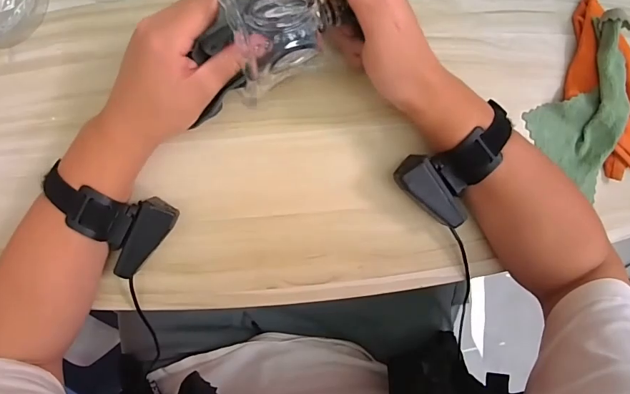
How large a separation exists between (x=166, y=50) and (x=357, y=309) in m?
0.375

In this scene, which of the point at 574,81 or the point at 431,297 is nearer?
the point at 574,81

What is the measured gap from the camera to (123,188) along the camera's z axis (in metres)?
0.323

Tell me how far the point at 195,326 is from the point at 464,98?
387 mm

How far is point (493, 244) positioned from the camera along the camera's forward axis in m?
0.376

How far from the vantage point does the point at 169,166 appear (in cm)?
36.3

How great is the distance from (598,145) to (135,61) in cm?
44.0

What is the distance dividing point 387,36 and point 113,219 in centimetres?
24.4

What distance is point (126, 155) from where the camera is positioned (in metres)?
0.308

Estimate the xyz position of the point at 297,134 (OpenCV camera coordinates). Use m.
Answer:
(-0.015, -0.053, 0.374)

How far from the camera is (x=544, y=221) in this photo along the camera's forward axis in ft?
1.032

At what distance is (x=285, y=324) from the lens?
0.504 meters

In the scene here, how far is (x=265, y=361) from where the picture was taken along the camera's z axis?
0.462 m

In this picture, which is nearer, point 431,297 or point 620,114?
point 620,114

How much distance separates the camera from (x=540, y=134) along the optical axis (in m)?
0.397

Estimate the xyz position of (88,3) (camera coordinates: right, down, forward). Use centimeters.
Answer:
(-21.1, -18.3, 34.9)

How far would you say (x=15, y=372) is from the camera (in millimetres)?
271

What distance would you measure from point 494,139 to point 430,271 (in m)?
0.134

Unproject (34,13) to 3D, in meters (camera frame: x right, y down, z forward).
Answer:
(-0.262, -0.173, 0.330)

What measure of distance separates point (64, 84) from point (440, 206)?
0.353m
